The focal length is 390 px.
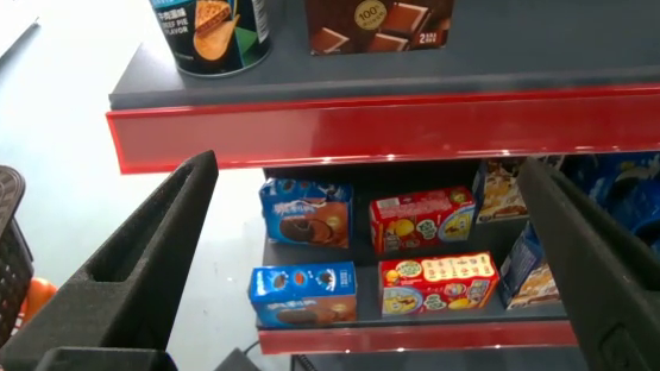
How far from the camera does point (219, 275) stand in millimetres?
1201

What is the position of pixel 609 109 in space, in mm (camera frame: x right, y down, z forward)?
(168, -45, 229)

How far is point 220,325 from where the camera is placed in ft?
3.642

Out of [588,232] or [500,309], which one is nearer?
[588,232]

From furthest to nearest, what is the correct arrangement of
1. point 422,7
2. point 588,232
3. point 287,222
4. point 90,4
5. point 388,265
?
point 90,4 > point 287,222 > point 388,265 > point 422,7 > point 588,232

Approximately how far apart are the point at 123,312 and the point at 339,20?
21.6cm

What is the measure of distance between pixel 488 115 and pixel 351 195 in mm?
364

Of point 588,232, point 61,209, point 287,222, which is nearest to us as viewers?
point 588,232

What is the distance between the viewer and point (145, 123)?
0.847 feet

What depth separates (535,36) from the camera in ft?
0.853

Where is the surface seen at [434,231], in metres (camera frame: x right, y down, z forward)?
(0.163, 0.071, 0.599)

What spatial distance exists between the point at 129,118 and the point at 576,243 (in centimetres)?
26.1

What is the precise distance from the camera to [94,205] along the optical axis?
1.395m

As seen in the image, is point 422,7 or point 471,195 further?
point 471,195

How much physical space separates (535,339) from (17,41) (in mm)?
2614

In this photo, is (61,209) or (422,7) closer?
(422,7)

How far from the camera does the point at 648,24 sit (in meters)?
0.261

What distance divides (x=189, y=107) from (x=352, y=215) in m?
0.426

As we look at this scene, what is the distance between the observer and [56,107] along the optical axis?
1.711 metres

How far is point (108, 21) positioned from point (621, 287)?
2537 mm

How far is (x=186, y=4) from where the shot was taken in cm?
22.5

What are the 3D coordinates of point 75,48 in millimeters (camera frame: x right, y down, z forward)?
(-1286, -695, 1969)

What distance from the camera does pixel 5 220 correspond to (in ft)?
0.884
